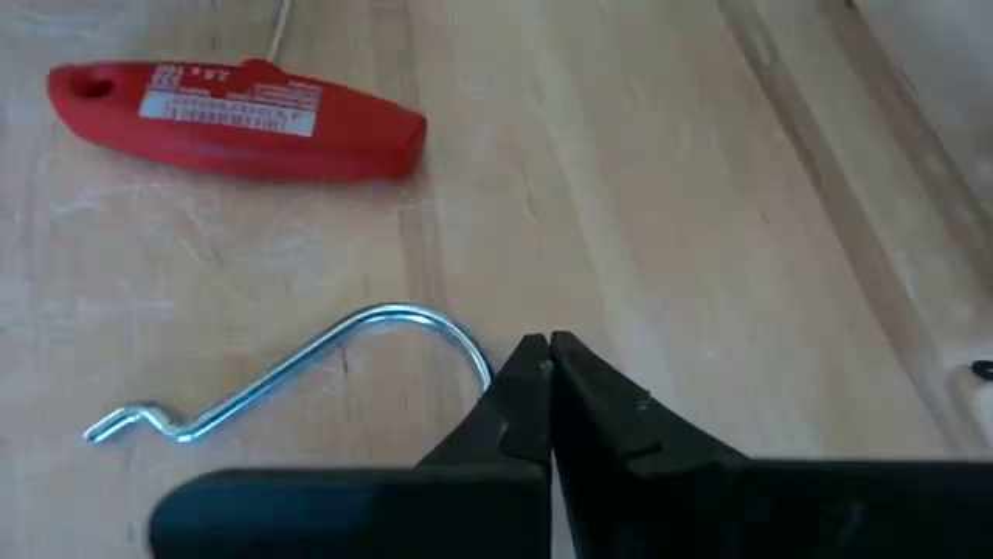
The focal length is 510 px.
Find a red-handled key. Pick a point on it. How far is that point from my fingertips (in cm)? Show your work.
Where the fingertips would meet: at (544, 365), depth ~ 10.9 cm
Red-handled key: at (242, 121), depth ~ 10.3 cm
Forward = object depth - fingertip depth = 10.3 - 10.9 = -0.6 cm
Right of the fingertips ~ -6.3 cm
Down from the fingertips ~ -5.1 cm
Total distance = sqrt(forward**2 + right**2 + down**2) = sqrt((-0.6)**2 + (-6.3)**2 + (-5.1)**2) = 8.1 cm
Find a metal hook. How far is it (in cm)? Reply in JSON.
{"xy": [391, 311], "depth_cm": 11.0}
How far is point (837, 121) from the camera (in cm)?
15.8
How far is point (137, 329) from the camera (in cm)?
10.0
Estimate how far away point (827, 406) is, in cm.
12.0
